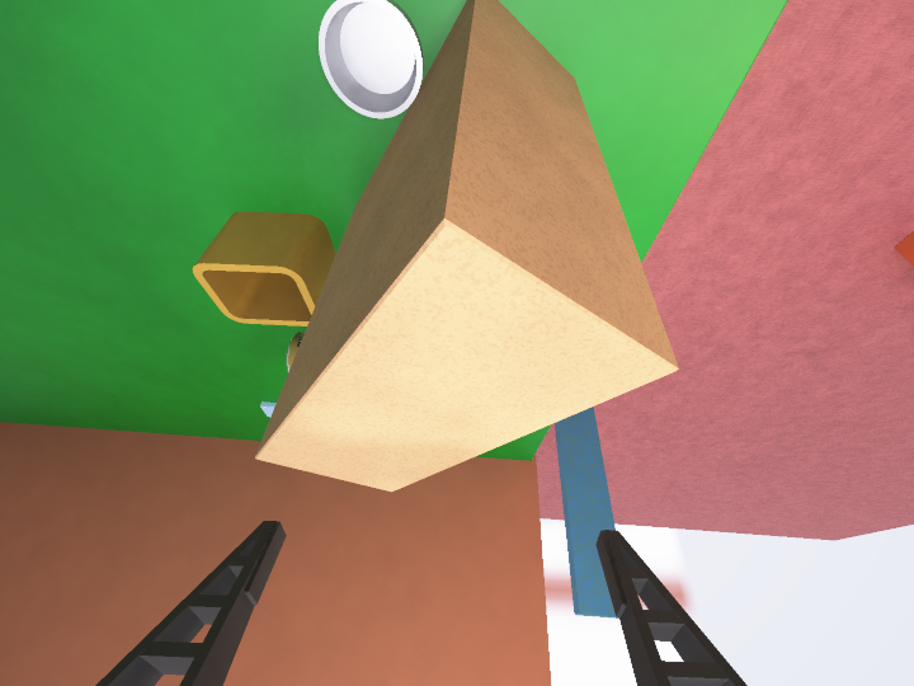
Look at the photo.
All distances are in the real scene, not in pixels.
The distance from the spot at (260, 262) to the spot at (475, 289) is 27.3 cm.
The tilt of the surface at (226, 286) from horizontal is 90 deg.
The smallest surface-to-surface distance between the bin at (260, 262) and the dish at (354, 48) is 11.9 cm.
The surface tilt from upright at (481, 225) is 0 deg.
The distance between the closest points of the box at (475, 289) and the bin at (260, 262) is 3.9 cm.
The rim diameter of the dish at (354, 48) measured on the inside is 5.4 cm.
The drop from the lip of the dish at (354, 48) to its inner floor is 2.0 cm.
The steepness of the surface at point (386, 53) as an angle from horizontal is 0 deg.
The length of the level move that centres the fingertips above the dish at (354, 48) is 8.9 cm.
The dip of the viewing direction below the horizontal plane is 37 deg.
